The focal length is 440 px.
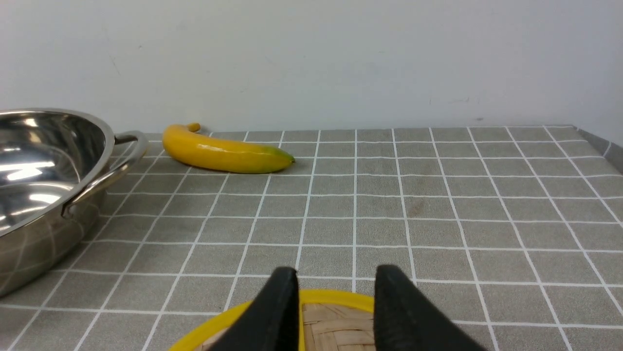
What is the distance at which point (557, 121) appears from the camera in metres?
0.569

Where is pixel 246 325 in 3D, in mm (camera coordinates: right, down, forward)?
(-14, 27, 85)

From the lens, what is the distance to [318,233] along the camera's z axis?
40.5 centimetres

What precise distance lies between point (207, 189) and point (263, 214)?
0.279 ft

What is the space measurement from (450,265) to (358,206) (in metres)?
0.111

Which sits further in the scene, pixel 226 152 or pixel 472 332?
pixel 226 152

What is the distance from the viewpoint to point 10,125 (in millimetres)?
476

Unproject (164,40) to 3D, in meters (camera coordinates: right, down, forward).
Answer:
(-0.188, -0.173, 0.536)

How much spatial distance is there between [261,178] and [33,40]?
0.337m

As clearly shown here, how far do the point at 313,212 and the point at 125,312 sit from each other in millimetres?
185

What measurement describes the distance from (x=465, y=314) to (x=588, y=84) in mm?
379

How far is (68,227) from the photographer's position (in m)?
0.365

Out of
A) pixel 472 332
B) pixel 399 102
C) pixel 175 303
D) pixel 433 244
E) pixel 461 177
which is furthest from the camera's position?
pixel 399 102

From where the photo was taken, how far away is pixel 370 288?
0.344 metres

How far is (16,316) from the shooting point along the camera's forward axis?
0.340 metres

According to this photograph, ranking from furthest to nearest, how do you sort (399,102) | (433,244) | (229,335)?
(399,102) → (433,244) → (229,335)

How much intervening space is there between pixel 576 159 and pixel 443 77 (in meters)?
0.175

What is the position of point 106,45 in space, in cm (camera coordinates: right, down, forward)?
(-26.1, -16.9, 54.3)

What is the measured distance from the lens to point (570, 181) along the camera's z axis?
1.490 feet

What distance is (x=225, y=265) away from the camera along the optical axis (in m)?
0.376

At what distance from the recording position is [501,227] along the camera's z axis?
0.396 meters

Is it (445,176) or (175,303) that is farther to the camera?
(445,176)

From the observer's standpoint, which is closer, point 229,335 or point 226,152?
point 229,335
